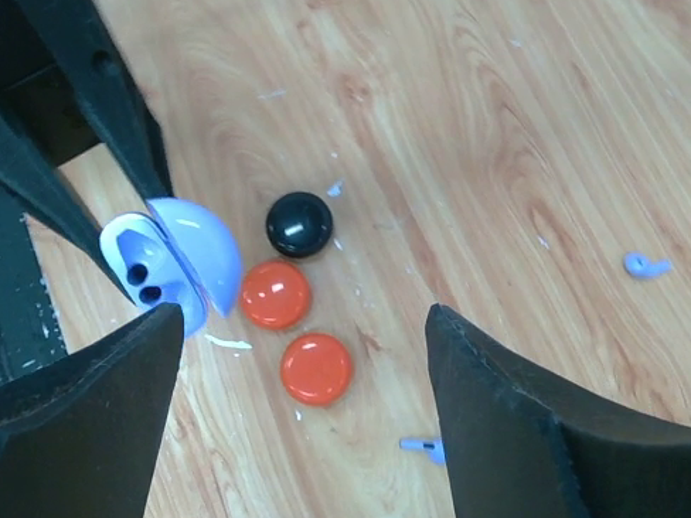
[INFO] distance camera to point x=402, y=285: 40.4 cm.
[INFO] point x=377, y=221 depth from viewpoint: 41.3 cm.
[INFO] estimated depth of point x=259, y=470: 37.8 cm.
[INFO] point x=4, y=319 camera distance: 39.3 cm.
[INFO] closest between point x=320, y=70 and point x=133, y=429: Point x=133, y=429.
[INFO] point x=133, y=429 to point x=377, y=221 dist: 31.5 cm.
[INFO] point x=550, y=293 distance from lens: 40.5 cm.
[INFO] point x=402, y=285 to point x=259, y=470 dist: 16.3 cm.
